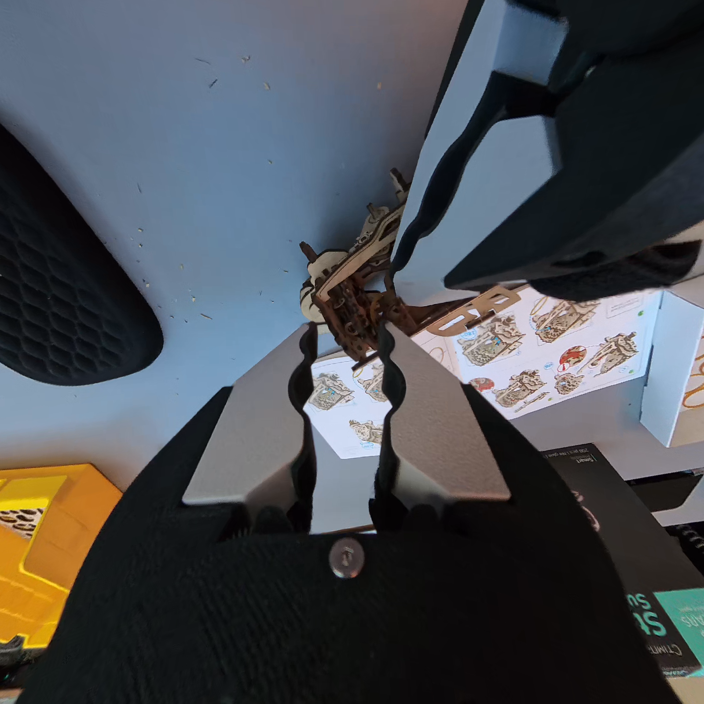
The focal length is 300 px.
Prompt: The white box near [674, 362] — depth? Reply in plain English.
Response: The depth is 23.3 centimetres.

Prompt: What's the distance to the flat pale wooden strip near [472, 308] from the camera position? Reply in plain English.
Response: I'd estimate 13.7 centimetres.

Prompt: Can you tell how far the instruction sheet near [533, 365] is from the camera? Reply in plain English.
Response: Estimated at 25.0 centimetres.

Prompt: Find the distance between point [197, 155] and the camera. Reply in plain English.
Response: Somewhere near 16.2 centimetres.

